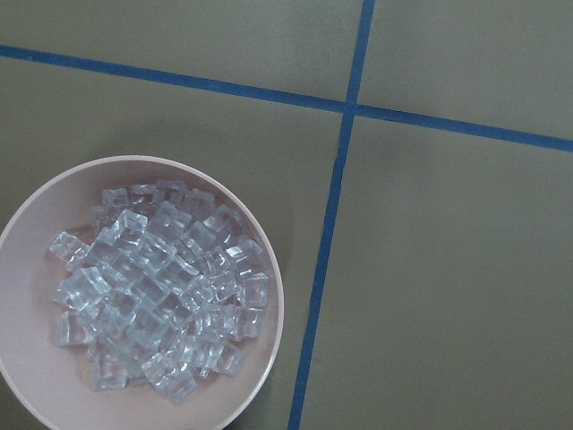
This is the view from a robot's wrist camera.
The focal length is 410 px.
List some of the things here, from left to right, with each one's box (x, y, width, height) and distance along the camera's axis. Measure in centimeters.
1. pink bowl: [0, 156, 284, 274]; 30.7 cm
2. clear plastic cube: [48, 231, 42, 40]; 32.6 cm
3. clear plastic cube: [54, 267, 56, 45]; 31.4 cm
4. clear plastic cube: [56, 311, 37, 36]; 32.6 cm
5. clear plastic cube: [84, 228, 36, 38]; 31.8 cm
6. clear plastic cube: [92, 357, 37, 34]; 32.8 cm
7. clear plastic cube: [101, 188, 28, 22]; 32.5 cm
8. clear plastic cube: [111, 210, 37, 41]; 32.0 cm
9. clear plastic cube: [126, 306, 42, 42]; 32.0 cm
10. clear plastic cube: [130, 232, 46, 44]; 31.8 cm
11. clear plastic cube: [131, 276, 37, 31]; 31.8 cm
12. clear plastic cube: [147, 202, 45, 43]; 31.7 cm
13. clear plastic cube: [153, 179, 35, 27]; 32.2 cm
14. clear plastic cube: [155, 255, 45, 40]; 31.8 cm
15. clear plastic cube: [158, 293, 35, 36]; 31.8 cm
16. clear plastic cube: [179, 188, 37, 33]; 31.9 cm
17. clear plastic cube: [202, 204, 44, 42]; 31.6 cm
18. clear plastic cube: [214, 341, 30, 35]; 32.5 cm
19. clear plastic cube: [226, 237, 42, 41]; 31.7 cm
20. clear plastic cube: [238, 273, 32, 35]; 32.0 cm

